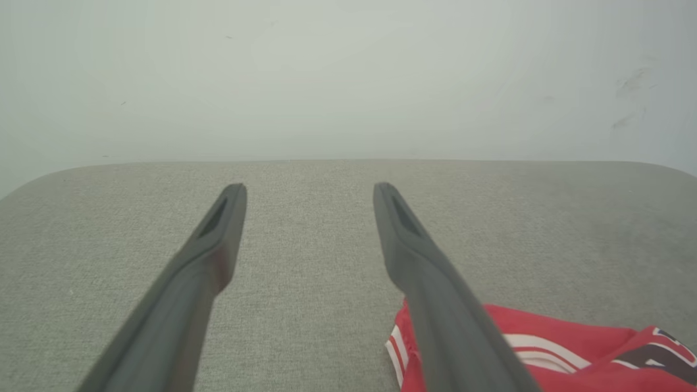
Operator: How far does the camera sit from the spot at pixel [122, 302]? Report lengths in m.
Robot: The depth is 0.243 metres.
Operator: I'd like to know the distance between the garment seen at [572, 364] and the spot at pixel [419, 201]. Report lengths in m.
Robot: About 0.209 metres, straight-line.
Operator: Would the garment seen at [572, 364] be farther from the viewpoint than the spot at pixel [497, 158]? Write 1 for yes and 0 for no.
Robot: 0
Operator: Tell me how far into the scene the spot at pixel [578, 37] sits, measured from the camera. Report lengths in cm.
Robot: Maybe 62.7 centimetres.
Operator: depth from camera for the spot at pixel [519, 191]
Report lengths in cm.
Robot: Its depth is about 43.9 centimetres.
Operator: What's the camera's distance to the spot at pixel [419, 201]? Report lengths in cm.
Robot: I'd estimate 39.7 centimetres.
